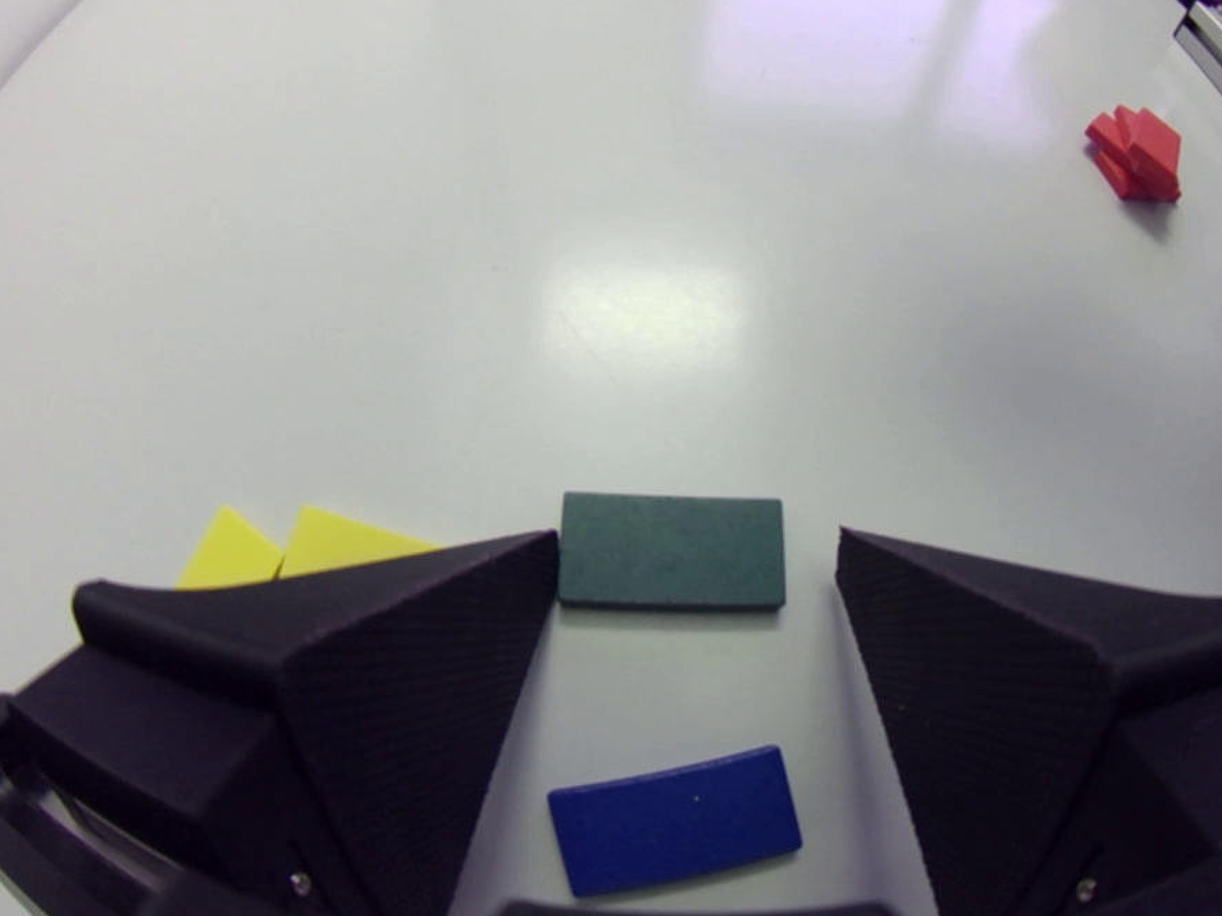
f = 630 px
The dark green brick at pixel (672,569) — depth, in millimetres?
Approximately 112 mm
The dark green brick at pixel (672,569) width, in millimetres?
Approximately 22 mm
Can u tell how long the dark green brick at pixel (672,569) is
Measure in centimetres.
Approximately 4.2 cm
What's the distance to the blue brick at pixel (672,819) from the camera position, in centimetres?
Approximately 9.0 cm
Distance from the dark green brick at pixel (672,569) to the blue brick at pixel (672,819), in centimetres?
Approximately 4.7 cm
